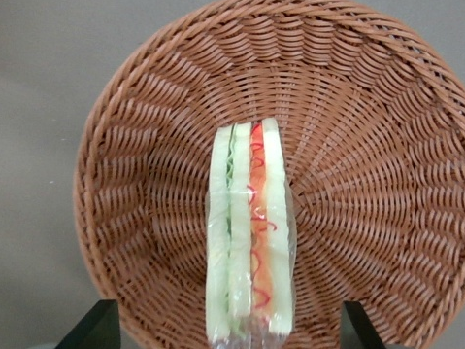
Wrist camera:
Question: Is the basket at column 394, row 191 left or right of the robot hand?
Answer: Should be right.

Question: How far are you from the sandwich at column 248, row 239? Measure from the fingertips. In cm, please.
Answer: I estimate 6.4 cm.

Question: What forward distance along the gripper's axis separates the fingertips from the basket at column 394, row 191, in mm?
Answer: 139 mm along the approach axis.

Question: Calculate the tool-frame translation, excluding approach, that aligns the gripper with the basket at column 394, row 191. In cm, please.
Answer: Go 11.9 cm to the right and 2.5 cm up.

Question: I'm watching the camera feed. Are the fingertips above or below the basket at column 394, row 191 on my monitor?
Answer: The fingertips appear below the basket at column 394, row 191 in the photo.

